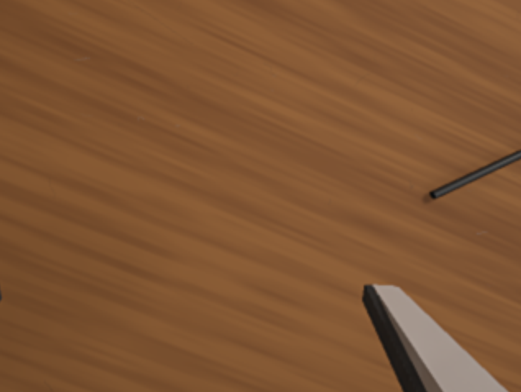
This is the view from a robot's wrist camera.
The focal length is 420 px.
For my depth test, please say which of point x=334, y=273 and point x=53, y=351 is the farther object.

point x=334, y=273

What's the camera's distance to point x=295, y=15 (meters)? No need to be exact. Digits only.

0.19

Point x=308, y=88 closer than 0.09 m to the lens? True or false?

False.

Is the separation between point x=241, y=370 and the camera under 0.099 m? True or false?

False.

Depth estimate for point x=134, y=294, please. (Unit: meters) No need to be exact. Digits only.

0.17

